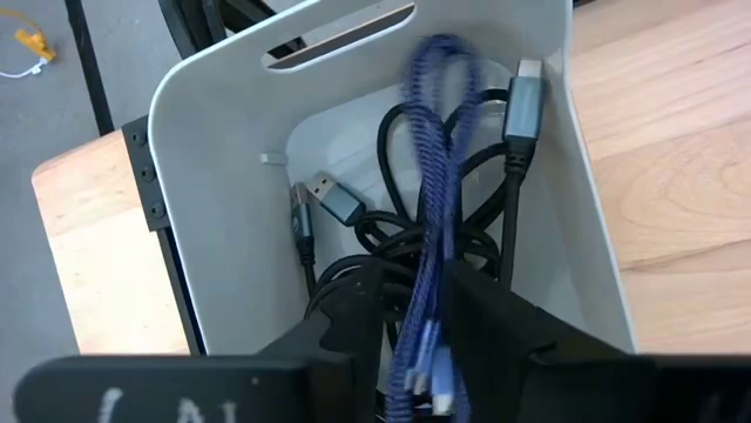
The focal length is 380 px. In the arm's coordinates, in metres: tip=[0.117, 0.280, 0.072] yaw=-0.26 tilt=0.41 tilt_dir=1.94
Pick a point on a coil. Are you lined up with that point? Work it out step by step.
Coil: at (430, 253)
Spot straight below the gripper: (429, 262)
Gap right in the picture ≈ 0.000 m
Gap up in the picture ≈ 0.003 m
Picture right, in the arm's axes = (cos(yaw), sin(yaw)) = (cos(-0.26), sin(-0.26)) = (0.966, -0.257)
Picture up, in the arm's axes = (-sin(yaw), cos(yaw)) = (0.257, 0.966)
Move = gap right * picture right + gap up * picture up = 0.000 * (0.966, -0.257) + 0.003 * (0.257, 0.966) = (0.001, 0.003) m
Target = tip + move = (0.117, 0.280) + (0.001, 0.003) = (0.118, 0.283) m
Distance to move = sqrt(0.001^2 + 0.003^2) = 0.003 m
Lined up (within 0.02 m)? 0.003 < 0.02, so yes
